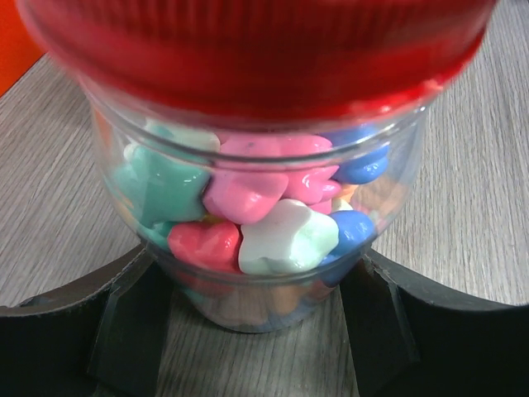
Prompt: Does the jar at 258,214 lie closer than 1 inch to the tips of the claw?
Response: No

